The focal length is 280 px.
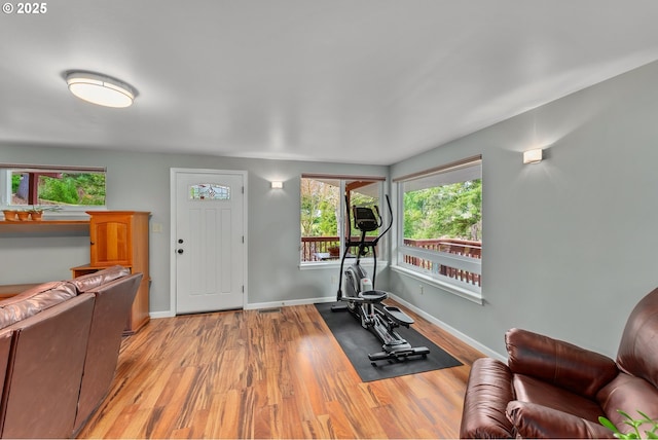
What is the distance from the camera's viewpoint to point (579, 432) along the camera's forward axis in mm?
1027

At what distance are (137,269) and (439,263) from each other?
3.78 m

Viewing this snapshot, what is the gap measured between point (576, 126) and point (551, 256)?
0.97m

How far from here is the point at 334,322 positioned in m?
3.65

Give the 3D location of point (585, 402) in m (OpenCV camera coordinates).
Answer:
(1.31, 0.93, 1.44)

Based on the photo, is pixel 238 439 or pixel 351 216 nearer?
pixel 238 439

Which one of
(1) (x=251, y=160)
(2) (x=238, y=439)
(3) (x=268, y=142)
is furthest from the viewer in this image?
(1) (x=251, y=160)

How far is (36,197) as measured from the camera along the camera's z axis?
3.51 m

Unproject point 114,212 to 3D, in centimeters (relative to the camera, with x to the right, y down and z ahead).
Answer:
(-249, -9, 328)

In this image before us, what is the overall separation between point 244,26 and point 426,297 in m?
3.56

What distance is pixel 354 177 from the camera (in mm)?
4598

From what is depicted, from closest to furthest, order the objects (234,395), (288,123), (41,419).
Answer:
(41,419), (234,395), (288,123)

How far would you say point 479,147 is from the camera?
2859 mm

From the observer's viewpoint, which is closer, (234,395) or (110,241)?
(234,395)

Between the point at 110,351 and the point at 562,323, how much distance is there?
3393 millimetres

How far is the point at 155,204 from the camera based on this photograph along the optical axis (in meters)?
3.83

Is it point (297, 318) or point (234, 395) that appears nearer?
point (234, 395)

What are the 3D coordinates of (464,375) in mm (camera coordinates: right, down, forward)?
(1167, 1345, 2430)

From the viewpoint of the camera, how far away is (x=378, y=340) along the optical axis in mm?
3072

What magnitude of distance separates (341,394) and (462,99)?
243 cm

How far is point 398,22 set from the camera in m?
1.29

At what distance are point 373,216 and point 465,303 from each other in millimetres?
1588

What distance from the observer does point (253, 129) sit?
2.81 meters
